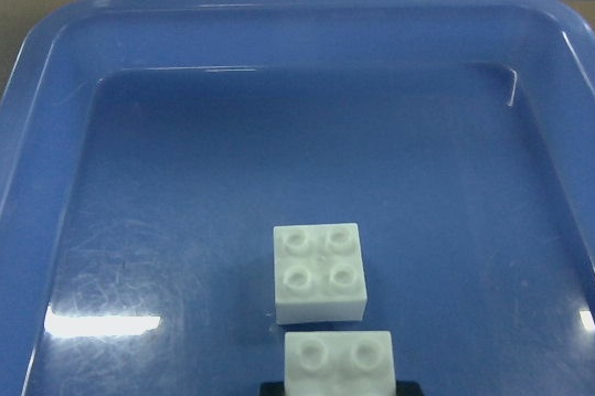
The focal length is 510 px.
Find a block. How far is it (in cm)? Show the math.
Pixel: (339, 373)
Edges: (285, 391), (394, 390)
Size in the image = √((394 − 285)² + (391 − 390)²) = 109 px
Actual size ≈ 3.1 cm
Distance from the camera = focal length × actual size ÷ size in the image = 510 × 3.1 ÷ 109 = 14.5 cm
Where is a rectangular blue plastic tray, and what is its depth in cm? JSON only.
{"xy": [459, 121], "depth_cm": 25.0}
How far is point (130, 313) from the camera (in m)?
0.196
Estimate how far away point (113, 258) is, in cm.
20.9
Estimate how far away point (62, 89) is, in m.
0.239
